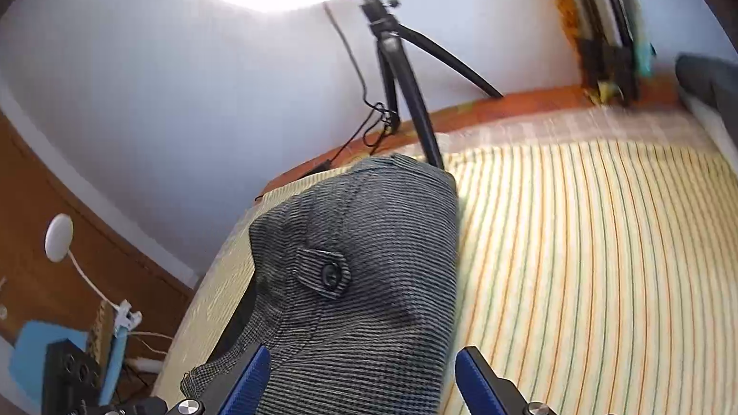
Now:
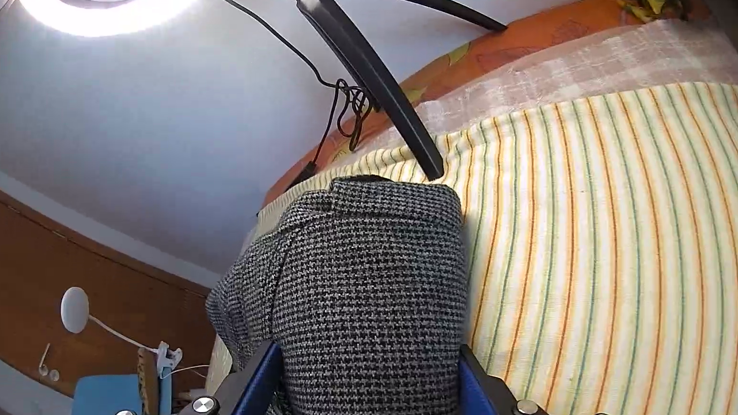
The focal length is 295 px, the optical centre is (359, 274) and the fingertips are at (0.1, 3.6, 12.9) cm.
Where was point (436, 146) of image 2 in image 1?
[442, 160]
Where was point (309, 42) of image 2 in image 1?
[369, 71]
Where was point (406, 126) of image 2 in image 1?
[427, 140]
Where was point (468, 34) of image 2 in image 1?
[474, 96]
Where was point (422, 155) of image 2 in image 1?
[433, 162]
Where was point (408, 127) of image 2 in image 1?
[428, 142]
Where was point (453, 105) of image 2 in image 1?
[455, 138]
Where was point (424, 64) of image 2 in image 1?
[438, 109]
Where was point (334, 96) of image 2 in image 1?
[369, 114]
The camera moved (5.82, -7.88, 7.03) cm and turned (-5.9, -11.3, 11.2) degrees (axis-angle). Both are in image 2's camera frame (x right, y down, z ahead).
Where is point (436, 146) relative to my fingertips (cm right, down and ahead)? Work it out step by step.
Same point in image 1: (442, 160)
Lens distortion: too large to triangulate
Estimated depth ≈ 16.9 cm
Right of the camera ≈ 4.9 cm
Down from the camera ≈ -8.0 cm
From the fingertips = (right, down, depth) − fingertips = (4.9, -8.0, 16.9) − (0.1, 3.6, 12.9) = (4.8, -11.6, 4.0) cm
Between the fingers? no
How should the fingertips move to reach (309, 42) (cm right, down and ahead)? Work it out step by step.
Same point in image 1: (369, 71)
Lens distortion: large, but it has little effect on this depth
With the camera's turn undone = (369, 71) rotated by (5.9, 11.3, -11.2) degrees = (384, 16)
Shift in x = 384 − 309 = 75 px
Pixels from centre = 384 − 359 = 25 px
Depth = (focal length × move right − pixels from centre × move ahead) ÷ shift = (295 × 5.82 − 25 × 7.03) ÷ 75 = (1716.9 − 175.75) ÷ 75 = 1541.15 ÷ 75 = 20.5 cm
Right of the camera ≈ -4.5 cm
Down from the camera ≈ -21.3 cm
From the fingertips = (right, down, depth) − fingertips = (-4.5, -21.3, 20.5) − (0.1, 3.6, 12.9) = (-4.6, -24.9, 7.6) cm
Between the fingers? no
